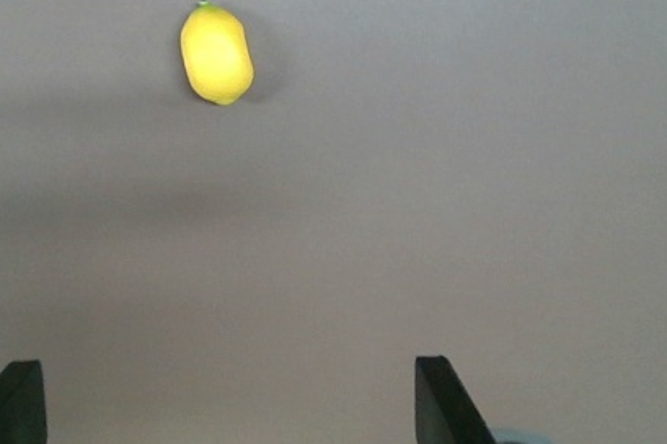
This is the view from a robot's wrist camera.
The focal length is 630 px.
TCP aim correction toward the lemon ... Left: 2.9 centimetres, up: 7.3 centimetres.
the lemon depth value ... 53.2 centimetres.
